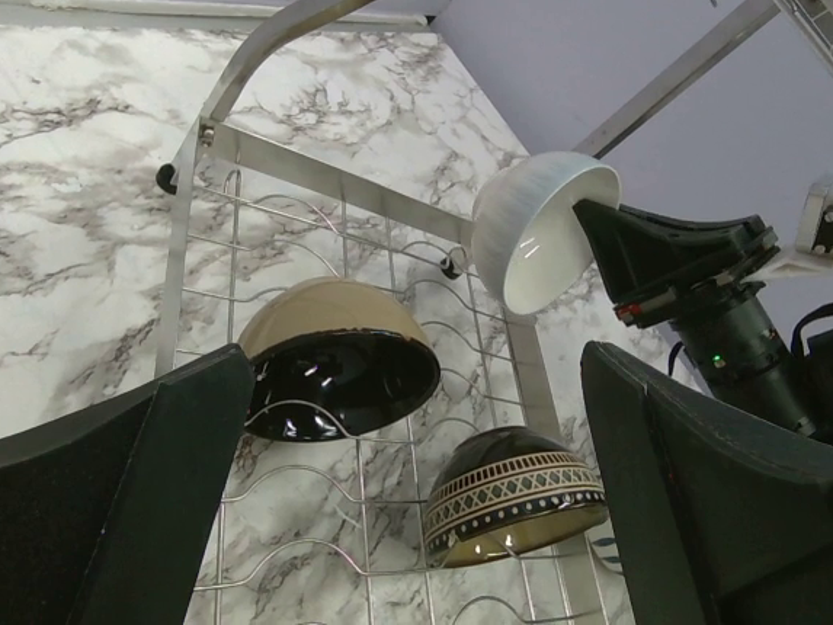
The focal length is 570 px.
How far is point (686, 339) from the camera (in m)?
0.390
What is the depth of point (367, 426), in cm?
33.8
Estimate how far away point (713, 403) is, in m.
0.099
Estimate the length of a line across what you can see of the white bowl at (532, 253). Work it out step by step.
Real size ~ 10.8 cm
Edges: (499, 300), (572, 153)
Apparent size = sqrt((572 - 499)**2 + (300 - 153)**2) = 164 px
